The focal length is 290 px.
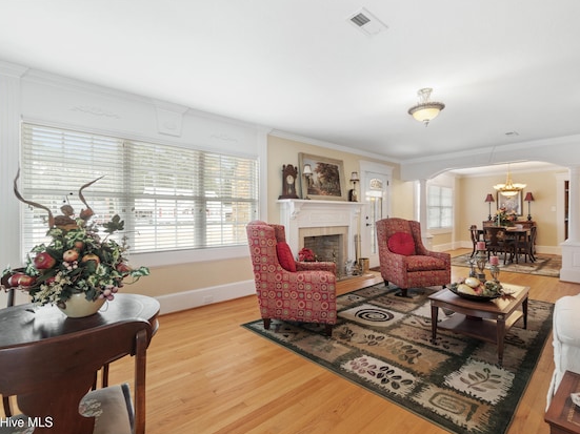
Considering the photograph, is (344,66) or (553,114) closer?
(344,66)

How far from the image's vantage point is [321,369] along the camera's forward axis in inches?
88.9

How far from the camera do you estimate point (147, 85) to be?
3.05 meters

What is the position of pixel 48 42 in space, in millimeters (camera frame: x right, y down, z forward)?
(-1850, -1341, 2289)

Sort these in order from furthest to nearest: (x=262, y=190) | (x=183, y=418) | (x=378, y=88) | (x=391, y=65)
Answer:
(x=262, y=190)
(x=378, y=88)
(x=391, y=65)
(x=183, y=418)

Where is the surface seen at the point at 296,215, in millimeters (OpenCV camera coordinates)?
(100, -16, 4651)

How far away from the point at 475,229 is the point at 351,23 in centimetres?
723

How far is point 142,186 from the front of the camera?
340 centimetres

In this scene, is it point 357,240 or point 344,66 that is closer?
point 344,66

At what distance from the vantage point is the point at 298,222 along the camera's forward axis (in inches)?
185

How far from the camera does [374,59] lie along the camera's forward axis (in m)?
2.49

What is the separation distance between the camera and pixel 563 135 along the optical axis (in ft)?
15.8

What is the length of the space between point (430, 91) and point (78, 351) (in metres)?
3.51

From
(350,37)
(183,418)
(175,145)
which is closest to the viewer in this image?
(183,418)

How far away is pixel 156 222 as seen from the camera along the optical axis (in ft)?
11.5

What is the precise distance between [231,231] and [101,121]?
197 centimetres

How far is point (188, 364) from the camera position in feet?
7.82

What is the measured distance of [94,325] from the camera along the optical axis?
4.12 ft

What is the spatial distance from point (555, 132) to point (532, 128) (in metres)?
0.61

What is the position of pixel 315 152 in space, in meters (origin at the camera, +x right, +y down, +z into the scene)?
(0.45, -1.14, 5.22)

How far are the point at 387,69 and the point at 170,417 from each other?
10.3ft

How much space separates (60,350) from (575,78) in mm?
4248

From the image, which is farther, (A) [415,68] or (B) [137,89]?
(B) [137,89]
